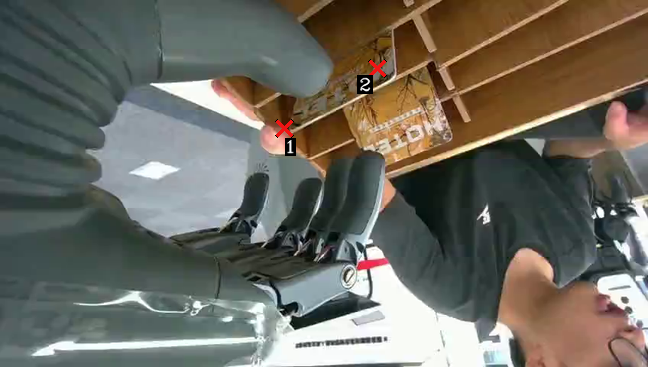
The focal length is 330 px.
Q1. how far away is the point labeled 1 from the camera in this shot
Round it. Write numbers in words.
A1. eight inches

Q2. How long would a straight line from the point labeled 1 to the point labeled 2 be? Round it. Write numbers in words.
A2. three inches

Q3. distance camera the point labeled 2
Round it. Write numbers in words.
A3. five inches

